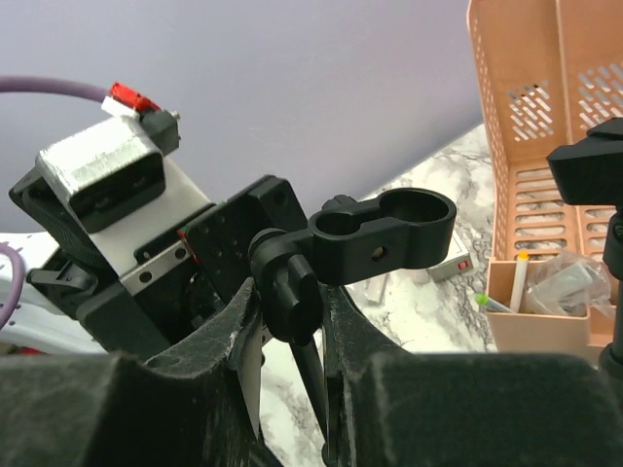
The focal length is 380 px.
### what is distance of the spot at pixel 481,224 to the camera
Answer in inches.
21.8 inches or so.

### what is distance of the orange file rack at pixel 544,98 to the camera
Answer in inches.
19.7 inches or so.

### what is distance of the spot at pixel 470,176 to the camera
Answer in inches.
24.8 inches or so.

### what is distance of the spot at pixel 30,442 to the camera
Answer in inches.
1.2 inches or so.

### what is distance of the spot at pixel 113,61 to the camera
Answer in inches.
20.8 inches or so.

### what is distance of the spot at pixel 142,140 to the camera
Answer in inches.
6.1 inches or so.

### distance from camera to the spot at pixel 112,169? Answer in inches.
Depth: 5.8 inches.

### If I'm looking through this camera, how far away is the spot at pixel 602,17? Answer in inches.
Roughly 16.3 inches from the viewpoint.

